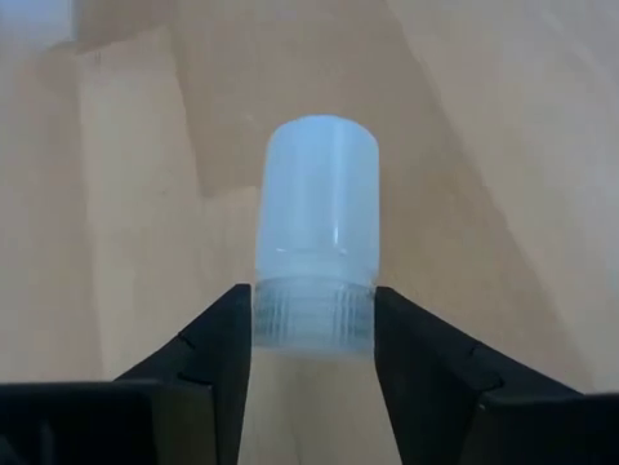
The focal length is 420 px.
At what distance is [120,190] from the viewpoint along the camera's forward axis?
0.162 meters

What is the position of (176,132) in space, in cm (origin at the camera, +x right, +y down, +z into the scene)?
(-5.5, -4.1, 17.0)

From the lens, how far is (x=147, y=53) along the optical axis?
0.191 m

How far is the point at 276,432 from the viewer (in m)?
0.121

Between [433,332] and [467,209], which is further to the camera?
[467,209]

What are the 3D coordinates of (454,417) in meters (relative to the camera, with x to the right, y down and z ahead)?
(0.022, 0.028, 0.064)

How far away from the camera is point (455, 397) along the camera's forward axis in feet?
0.207

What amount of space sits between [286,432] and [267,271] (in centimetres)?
5.1

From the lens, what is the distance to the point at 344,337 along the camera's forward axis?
3.86 inches

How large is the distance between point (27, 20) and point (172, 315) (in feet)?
0.634

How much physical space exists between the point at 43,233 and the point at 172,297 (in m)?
0.065

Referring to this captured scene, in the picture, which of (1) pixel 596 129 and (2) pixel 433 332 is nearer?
(2) pixel 433 332

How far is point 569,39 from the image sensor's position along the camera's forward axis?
162 millimetres

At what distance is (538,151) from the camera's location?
146mm

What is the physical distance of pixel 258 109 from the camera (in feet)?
0.553

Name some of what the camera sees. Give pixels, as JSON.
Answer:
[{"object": "clear bottle", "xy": [317, 233]}]

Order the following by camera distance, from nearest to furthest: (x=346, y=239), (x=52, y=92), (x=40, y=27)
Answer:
(x=346, y=239), (x=52, y=92), (x=40, y=27)

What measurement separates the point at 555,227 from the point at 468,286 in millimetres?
33
